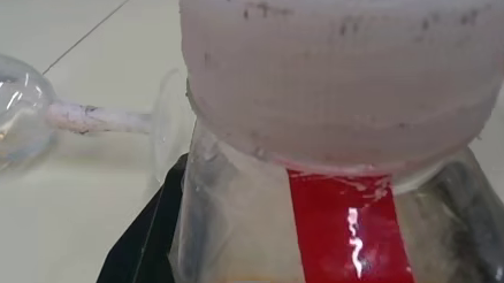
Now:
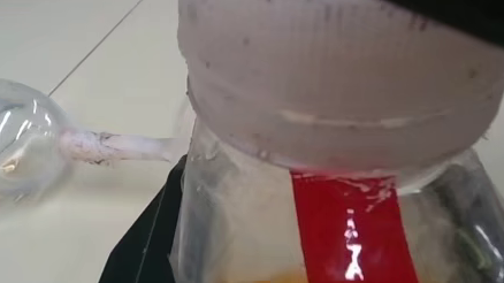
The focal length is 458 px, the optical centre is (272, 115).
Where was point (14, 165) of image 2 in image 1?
[3, 134]
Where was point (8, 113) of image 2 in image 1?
[0, 84]
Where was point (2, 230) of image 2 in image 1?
out of view
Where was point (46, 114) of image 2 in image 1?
[37, 86]
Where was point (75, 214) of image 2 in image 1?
[59, 181]
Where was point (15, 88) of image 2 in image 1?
[8, 61]
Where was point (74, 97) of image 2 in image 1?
[63, 78]
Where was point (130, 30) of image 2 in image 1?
[121, 19]
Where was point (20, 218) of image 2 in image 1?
[7, 182]
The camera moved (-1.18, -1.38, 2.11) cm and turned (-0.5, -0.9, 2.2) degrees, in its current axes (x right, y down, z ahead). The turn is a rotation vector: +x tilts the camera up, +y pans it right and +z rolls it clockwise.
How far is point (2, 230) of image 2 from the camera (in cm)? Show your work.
Same point in image 1: out of view, so can't triangulate
Estimated depth ≈ 24.8 cm
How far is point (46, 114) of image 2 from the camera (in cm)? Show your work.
Same point in image 1: (37, 86)
Lens distortion: small
Without the rotation = (37, 86) rotated by (0.5, 0.9, -2.2) degrees = (45, 91)
Disparity in y = 91 − 114 = -23 px
Pixels from centre = 91 − 115 = -24 px
Depth = (focal length × move down − pixels from centre × move ahead) / disparity = (458 × (-1.38) − (-24) × 2.11) / (-23) = (-632.04 − (-50.64)) / (-23) = -581.4 / (-23) = 25.3 cm
